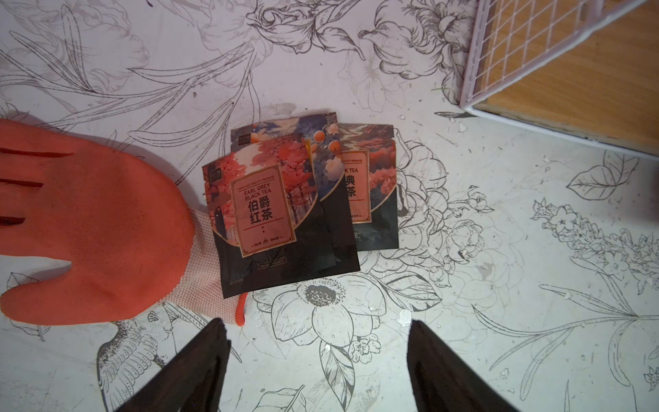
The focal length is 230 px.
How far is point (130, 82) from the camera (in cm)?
17.0
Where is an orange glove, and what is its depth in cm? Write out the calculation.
Location: (89, 221)
Edge pixels: (97, 144), (97, 322)
Size in the image = 322 - 144 = 178 px
True size ~ 11.4 cm
Distance = focal length * true size / size in the image = 230 * 11.4 / 178 = 14.7 cm
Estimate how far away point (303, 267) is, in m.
0.147
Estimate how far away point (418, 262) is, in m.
0.176
